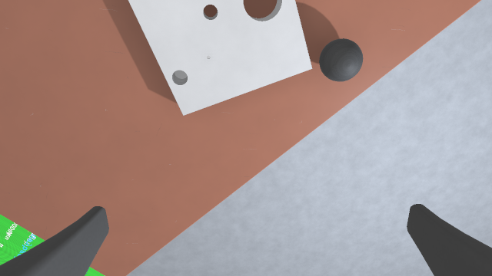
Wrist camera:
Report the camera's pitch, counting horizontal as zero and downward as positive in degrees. 63
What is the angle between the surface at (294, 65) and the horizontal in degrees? 0
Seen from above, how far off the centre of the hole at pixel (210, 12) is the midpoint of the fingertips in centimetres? 3.5
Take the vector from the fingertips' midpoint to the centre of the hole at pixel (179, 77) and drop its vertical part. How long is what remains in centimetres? 7.2
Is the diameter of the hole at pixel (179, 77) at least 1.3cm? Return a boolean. True
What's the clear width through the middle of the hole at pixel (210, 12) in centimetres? 1.8
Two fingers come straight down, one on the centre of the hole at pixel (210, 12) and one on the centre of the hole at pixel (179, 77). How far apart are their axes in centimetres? 9.1
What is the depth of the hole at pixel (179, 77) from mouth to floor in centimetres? 3.0
